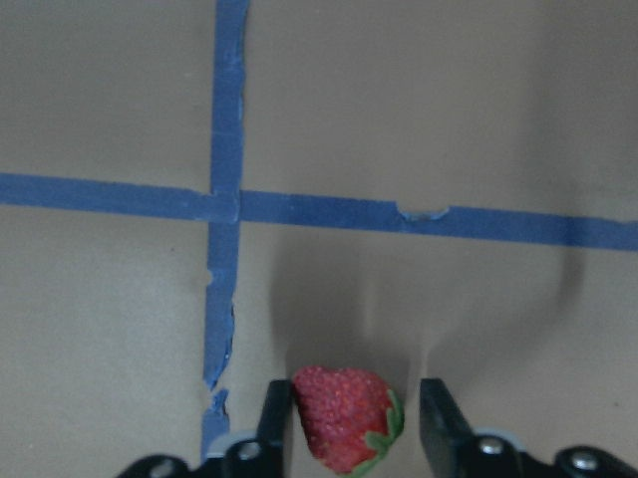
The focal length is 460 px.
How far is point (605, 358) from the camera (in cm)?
15.6
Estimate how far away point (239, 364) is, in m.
0.157
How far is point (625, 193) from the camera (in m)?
0.145
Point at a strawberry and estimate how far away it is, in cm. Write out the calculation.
Pixel: (351, 412)
Edges: (303, 429), (400, 405)
Span in the image = sqrt((400 - 303)^2 + (429 - 405)^2) = 100 px
Real span ≈ 3.0 cm
Distance = focal length * real span / span in the image = 460 * 3.0 / 100 = 13.8 cm
